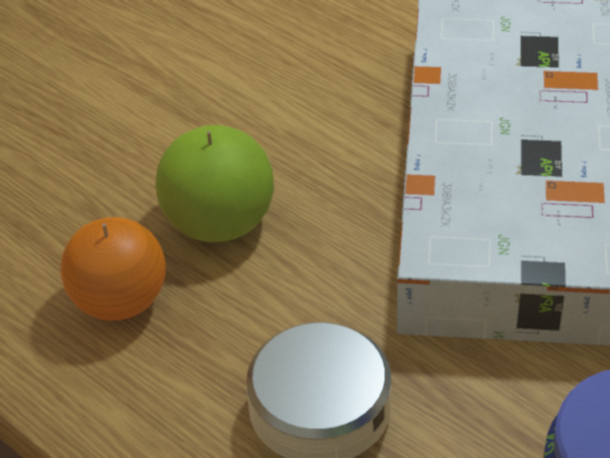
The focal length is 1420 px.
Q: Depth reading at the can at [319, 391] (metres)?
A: From where the picture was taken, the can at [319, 391] is about 0.822 m away.
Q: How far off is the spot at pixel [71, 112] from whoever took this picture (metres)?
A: The distance from the camera to the spot at pixel [71, 112] is 1.048 m.
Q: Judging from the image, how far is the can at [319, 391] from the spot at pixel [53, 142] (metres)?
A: The vector from the can at [319, 391] to the spot at pixel [53, 142] has a length of 0.319 m.
